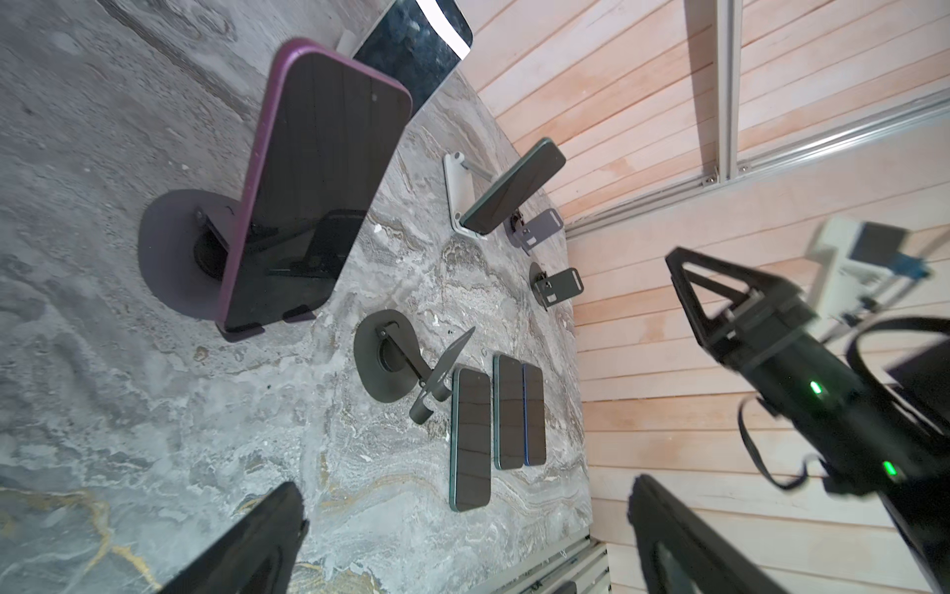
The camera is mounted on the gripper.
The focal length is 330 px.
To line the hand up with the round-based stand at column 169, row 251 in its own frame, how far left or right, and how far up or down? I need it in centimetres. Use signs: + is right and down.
(-17.8, -2.5)
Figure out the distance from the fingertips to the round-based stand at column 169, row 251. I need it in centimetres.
22.6
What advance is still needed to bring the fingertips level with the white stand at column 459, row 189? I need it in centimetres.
44.2
